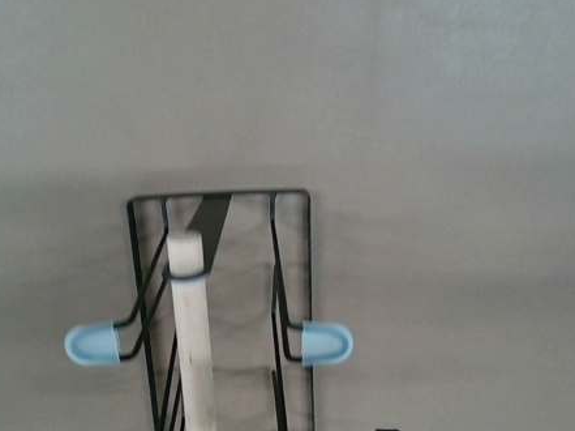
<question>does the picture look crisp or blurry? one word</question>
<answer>blurry</answer>
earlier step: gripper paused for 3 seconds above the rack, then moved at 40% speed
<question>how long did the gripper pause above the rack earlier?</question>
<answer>3 seconds</answer>
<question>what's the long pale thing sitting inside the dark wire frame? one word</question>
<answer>stick</answer>
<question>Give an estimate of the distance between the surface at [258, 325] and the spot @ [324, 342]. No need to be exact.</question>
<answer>about 0.16 m</answer>
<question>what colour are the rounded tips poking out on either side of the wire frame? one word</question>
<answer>blue</answer>
